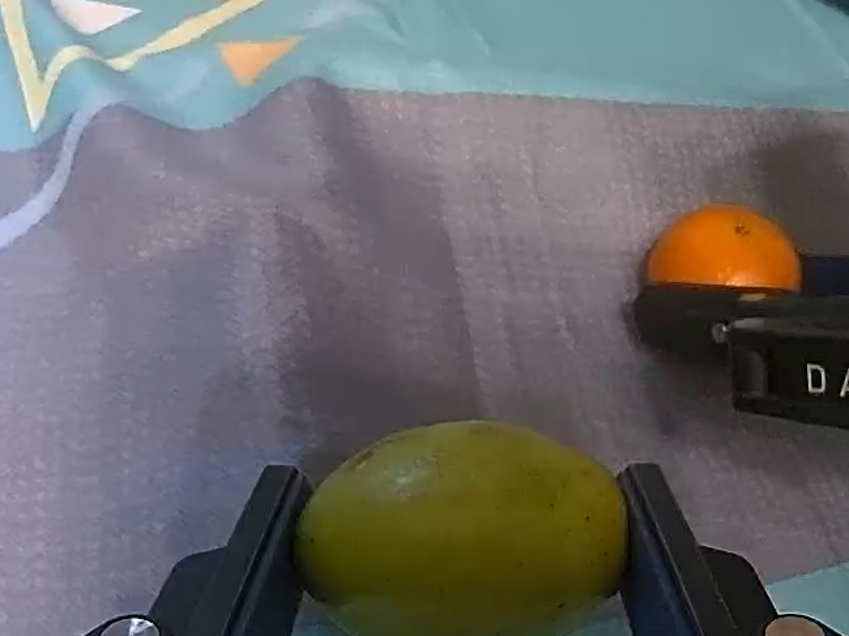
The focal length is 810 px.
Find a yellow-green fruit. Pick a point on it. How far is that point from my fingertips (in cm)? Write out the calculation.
Where the fingertips would meet: at (467, 486), depth ≈ 13.1 cm
Yellow-green fruit: at (447, 538), depth ≈ 9.5 cm
Forward = object depth - fingertip depth = 9.5 - 13.1 = -3.6 cm
Right of the fingertips ≈ -0.2 cm
Down from the fingertips ≈ -0.3 cm
Total distance = √(forward² + right² + down²) = √((-3.6)² + (-0.2)² + (-0.3)²) = 3.6 cm
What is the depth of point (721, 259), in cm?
21.7
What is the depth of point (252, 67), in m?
0.267
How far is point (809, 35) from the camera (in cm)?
40.0
